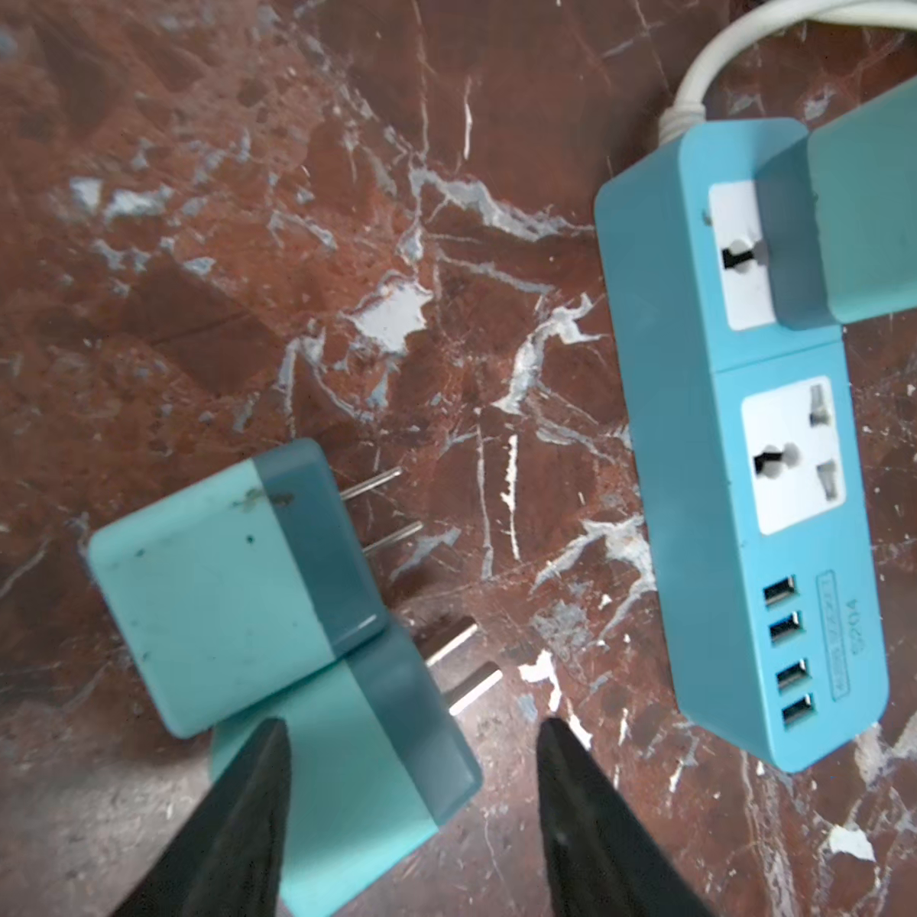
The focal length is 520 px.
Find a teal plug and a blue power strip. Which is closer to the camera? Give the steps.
Teal plug: pixel (234, 578), depth ≈ 9.5 cm
Blue power strip: pixel (738, 399), depth ≈ 13.0 cm
Comparison: 9.5 < 13.0
Closer to the camera: teal plug
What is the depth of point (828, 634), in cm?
14.1
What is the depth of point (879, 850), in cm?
19.6
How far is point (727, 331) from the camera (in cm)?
12.9
